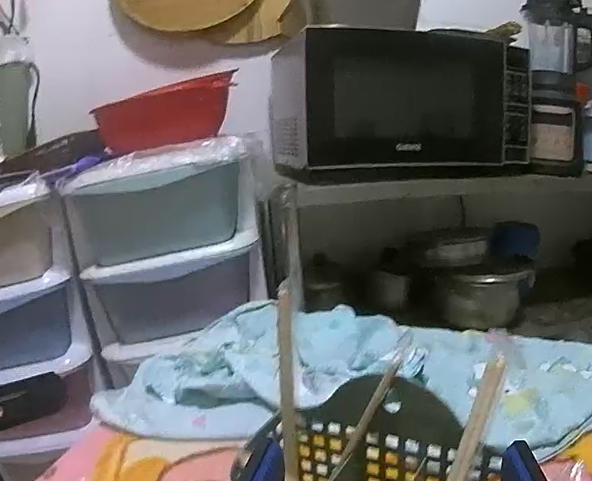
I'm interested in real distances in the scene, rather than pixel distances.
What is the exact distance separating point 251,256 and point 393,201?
0.501 m

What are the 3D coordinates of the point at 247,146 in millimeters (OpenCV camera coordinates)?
(-87, -164, 808)

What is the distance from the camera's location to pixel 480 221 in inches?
51.17

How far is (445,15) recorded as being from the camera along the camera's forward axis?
1.162 meters

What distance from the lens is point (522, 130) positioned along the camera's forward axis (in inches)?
34.65

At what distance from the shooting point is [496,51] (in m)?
0.806

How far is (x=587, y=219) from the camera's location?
4.501 feet

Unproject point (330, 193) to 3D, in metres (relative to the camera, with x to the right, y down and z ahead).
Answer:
(0.056, -0.080, 0.801)

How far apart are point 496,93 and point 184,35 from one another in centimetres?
71.6

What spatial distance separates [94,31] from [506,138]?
3.196 ft

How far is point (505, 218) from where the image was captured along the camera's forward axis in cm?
131.2

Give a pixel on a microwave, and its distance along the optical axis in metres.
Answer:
(397, 100), 0.807 metres

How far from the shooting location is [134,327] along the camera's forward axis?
0.868 metres

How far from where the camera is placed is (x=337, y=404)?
1.034ft

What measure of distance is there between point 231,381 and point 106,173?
429 millimetres

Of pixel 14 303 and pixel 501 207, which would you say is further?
pixel 501 207

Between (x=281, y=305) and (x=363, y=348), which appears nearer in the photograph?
(x=281, y=305)

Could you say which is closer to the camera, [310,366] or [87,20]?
[310,366]
